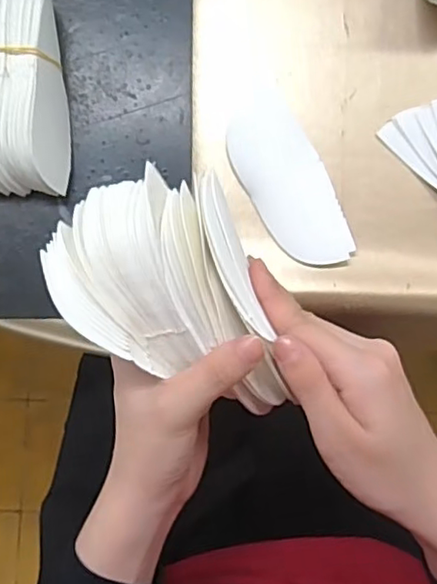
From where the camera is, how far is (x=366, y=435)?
291mm

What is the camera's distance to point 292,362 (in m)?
0.297

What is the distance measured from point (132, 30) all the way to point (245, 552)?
388 mm

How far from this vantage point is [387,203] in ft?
1.431

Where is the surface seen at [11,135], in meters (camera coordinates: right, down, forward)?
(-0.127, -0.096, 0.362)

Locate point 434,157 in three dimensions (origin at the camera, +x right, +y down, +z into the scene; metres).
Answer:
(0.155, -0.097, 0.427)

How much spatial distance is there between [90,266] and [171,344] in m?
0.059

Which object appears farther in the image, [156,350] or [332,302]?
[332,302]

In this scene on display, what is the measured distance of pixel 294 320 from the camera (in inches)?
12.09

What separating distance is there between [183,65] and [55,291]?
8.25 inches

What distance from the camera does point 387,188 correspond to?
436 mm

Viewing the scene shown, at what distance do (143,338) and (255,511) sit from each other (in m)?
0.287

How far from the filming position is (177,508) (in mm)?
340

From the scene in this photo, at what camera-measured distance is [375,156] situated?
0.437 m

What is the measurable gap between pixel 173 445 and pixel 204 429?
0.191 feet

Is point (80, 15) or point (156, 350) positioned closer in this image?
point (156, 350)

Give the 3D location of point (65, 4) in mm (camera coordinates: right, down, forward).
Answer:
(-108, -202, 408)

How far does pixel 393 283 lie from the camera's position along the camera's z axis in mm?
427

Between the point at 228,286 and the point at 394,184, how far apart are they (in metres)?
0.202

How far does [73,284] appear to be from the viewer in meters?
0.286
